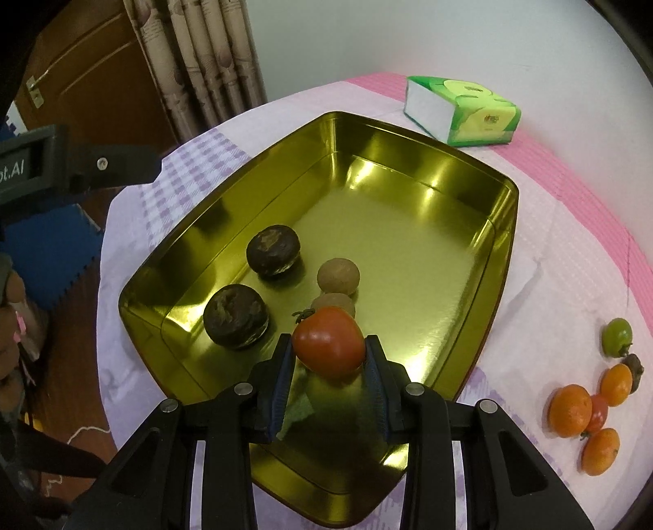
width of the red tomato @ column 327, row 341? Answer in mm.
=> To fit around the red tomato @ column 327, row 341, the fingers should spread 29 millimeters.
